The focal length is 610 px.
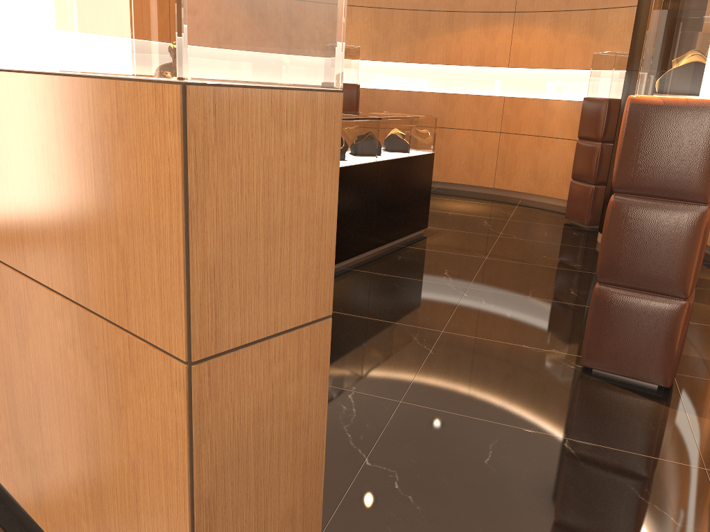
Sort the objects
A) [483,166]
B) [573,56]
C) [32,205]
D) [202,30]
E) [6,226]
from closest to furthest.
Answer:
[202,30], [32,205], [6,226], [573,56], [483,166]

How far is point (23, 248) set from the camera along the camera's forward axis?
159 centimetres

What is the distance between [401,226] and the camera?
601cm

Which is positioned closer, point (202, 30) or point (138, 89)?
point (202, 30)

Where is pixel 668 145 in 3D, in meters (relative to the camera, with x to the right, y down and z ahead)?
(1.51, -0.58, 2.97)

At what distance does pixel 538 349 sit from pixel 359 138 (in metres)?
2.27

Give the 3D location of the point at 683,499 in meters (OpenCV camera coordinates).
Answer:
(1.27, 0.90, 2.38)

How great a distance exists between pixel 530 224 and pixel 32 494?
6419mm

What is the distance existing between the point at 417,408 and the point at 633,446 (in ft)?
3.18

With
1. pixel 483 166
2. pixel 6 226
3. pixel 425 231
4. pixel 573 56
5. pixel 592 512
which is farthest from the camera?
pixel 483 166

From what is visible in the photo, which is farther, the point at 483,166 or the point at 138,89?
the point at 483,166

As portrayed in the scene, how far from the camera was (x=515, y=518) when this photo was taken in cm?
222

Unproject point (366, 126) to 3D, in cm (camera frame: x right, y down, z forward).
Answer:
(9, -115, 505)

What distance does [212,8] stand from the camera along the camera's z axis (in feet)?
3.41

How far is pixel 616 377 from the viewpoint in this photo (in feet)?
11.2

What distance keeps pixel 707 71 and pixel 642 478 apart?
1.87 meters

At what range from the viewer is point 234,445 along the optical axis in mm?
1307

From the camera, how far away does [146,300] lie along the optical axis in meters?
1.23

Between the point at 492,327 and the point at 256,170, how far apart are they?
10.2ft

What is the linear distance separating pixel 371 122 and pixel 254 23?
410 cm

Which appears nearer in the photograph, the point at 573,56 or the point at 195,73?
the point at 195,73

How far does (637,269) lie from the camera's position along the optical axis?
3.16m

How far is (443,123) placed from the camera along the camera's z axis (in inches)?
371
